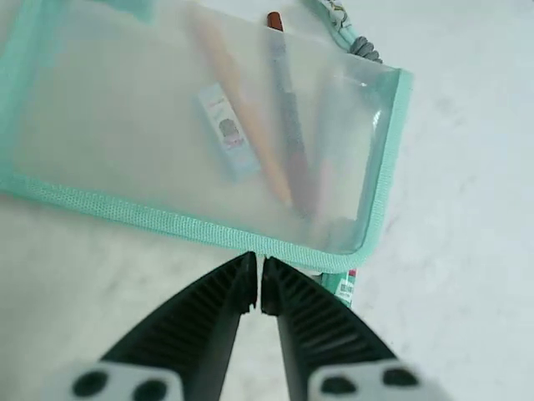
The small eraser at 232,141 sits 23 cm from the camera.
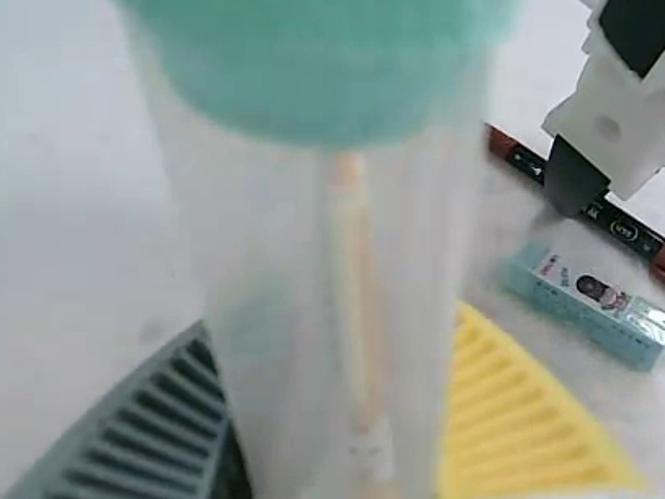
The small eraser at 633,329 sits 26 cm from the camera.
